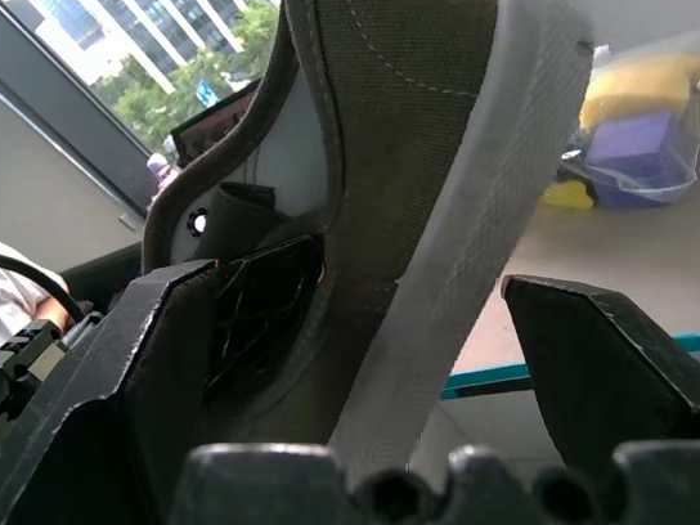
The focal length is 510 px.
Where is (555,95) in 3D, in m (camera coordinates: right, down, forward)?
(0.038, -0.031, 0.097)

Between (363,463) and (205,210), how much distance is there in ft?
0.25

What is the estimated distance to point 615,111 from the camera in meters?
0.38

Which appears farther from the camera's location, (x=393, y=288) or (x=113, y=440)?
(x=393, y=288)

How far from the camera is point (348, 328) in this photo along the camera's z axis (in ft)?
0.39

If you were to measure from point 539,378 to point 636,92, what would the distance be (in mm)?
369

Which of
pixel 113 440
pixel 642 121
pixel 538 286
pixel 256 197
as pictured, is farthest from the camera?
pixel 642 121

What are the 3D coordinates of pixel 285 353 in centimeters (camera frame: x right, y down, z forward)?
(-1.5, 2.2, 12.1)

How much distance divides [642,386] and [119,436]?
64 millimetres

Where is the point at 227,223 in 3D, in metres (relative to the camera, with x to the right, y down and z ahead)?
(-0.032, -0.010, 0.130)

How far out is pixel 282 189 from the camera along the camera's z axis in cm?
12.7

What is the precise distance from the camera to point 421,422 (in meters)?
0.11

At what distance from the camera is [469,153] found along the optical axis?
9.8 centimetres

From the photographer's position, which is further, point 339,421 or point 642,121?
point 642,121

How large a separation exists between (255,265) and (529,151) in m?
0.06

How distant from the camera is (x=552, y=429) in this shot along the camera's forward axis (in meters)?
0.09

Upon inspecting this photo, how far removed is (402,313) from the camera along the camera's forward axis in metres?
0.10

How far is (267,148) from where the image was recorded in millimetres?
128

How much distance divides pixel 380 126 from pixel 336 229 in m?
0.03

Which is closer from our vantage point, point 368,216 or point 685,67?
point 368,216

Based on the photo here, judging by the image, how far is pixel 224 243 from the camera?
0.13 metres

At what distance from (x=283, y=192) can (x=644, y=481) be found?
0.316ft

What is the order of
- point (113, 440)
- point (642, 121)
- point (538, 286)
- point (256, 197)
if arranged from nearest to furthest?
point (113, 440), point (538, 286), point (256, 197), point (642, 121)
